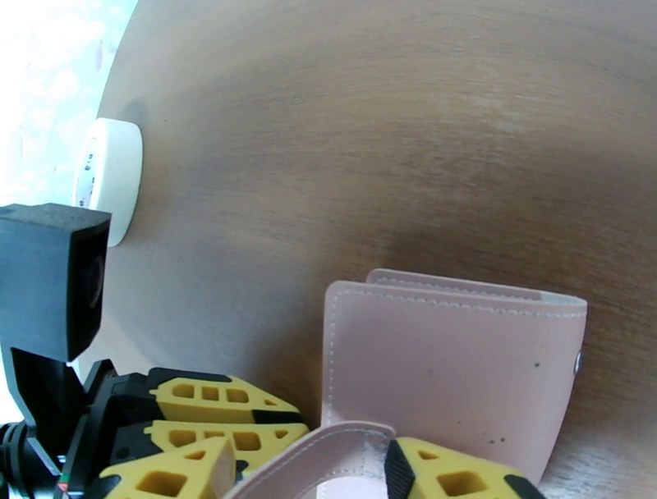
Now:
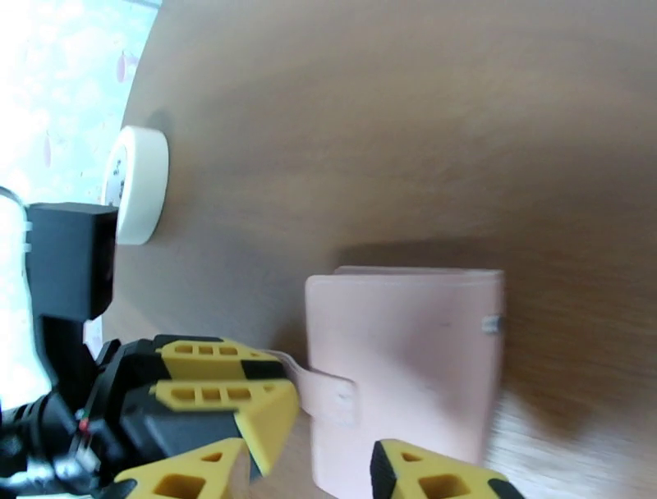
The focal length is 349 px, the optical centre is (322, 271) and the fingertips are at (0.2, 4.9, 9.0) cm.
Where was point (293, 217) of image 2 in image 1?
[284, 222]
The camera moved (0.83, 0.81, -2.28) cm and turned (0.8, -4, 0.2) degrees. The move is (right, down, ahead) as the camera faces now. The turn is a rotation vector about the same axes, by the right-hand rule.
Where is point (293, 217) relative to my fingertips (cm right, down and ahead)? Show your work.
Same point in image 1: (284, 222)
Lens distortion: small
With the camera's turn undone = (284, 222) rotated by (-0.8, 4, -0.2) degrees = (308, 227)
Disparity in x = 308 − 293 = 15 px
Pixels from centre = 308 − 322 = -14 px
Depth = (focal length × move right − pixels from centre × move ahead) ÷ disparity = (349 × 0.83 − (-14) × (-2.28)) ÷ 15 = (289.67 − 31.92) ÷ 15 = 257.75 ÷ 15 = 17.2 cm
Right of the camera = (x − centre x) × depth ÷ focal length = (293 − 322) × 17.2 ÷ 349 = -1.4 cm
Down from the camera = (y − centre y) × depth ÷ focal length = (217 − 271) × 17.2 ÷ 349 = -2.7 cm
From the fingertips = (right, down, depth) − fingertips = (-1.4, -2.7, 17.2) − (0.2, 4.9, 9.0) = (-1.6, -7.6, 8.2) cm
Between the fingers? no
